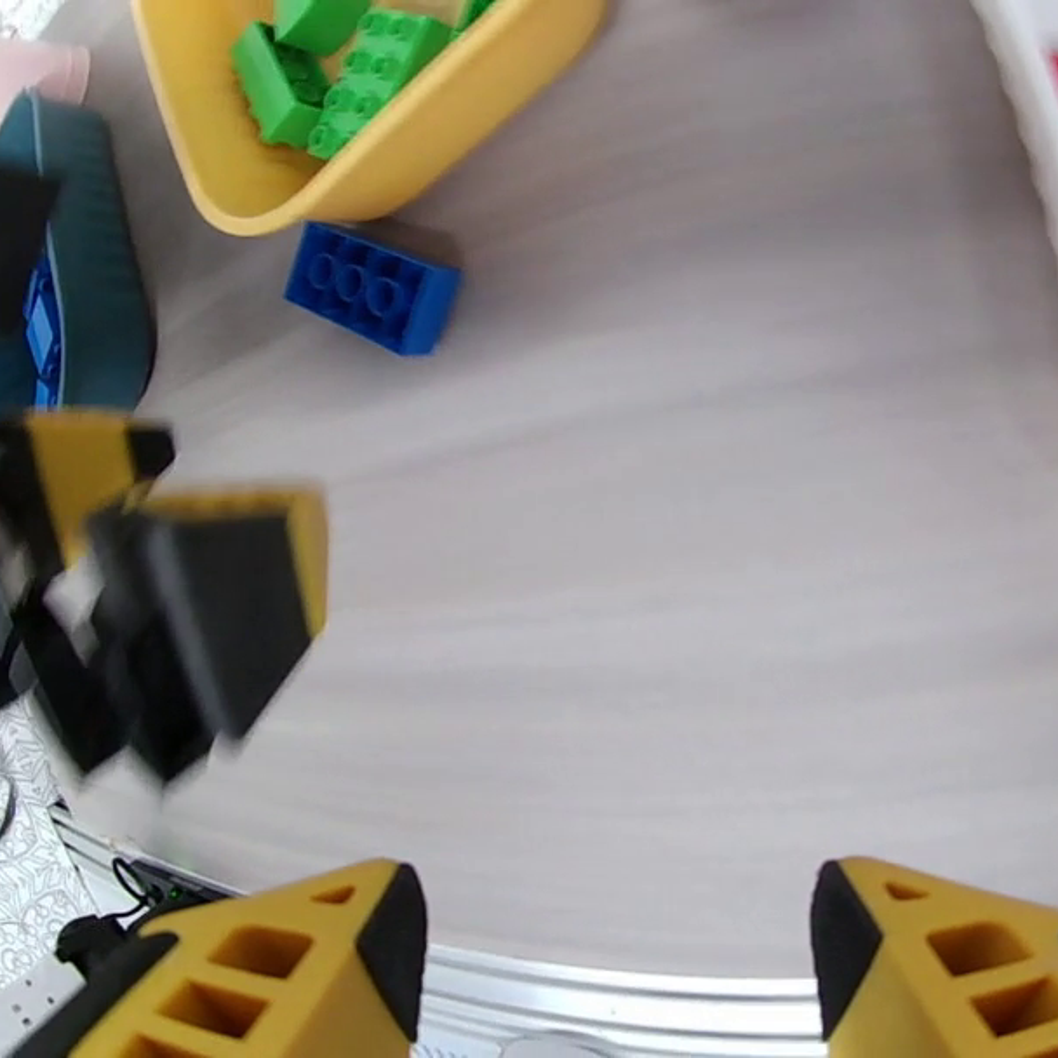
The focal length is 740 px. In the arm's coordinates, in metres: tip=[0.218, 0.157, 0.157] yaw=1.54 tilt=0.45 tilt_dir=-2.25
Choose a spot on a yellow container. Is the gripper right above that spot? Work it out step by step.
Yellow container: at (251, 188)
Going straight down, the gripper lands at: (805, 601)
Offset right in the picture ~ -0.179 m
Offset up in the picture ~ 0.143 m
Picture right, in the arm's axes = (cos(yaw), sin(yaw)) = (cos(1.54), sin(1.54)) = (0.031, 1.000)
Picture up, in the arm's axes = (-sin(yaw), cos(yaw)) = (-1.000, 0.031)
Move = offset right * picture right + offset up * picture up = -0.179 * (0.031, 1.000) + 0.143 * (-1.000, 0.031) = (-0.149, -0.175) m
New position = tip + move = (0.218, 0.157) + (-0.149, -0.175) = (0.069, -0.018) m
Length of the move = sqrt((-0.149)**2 + (-0.175)**2) = 0.230 m
Lined up (within 0.02 m)? 0.230 >= 0.02, so no
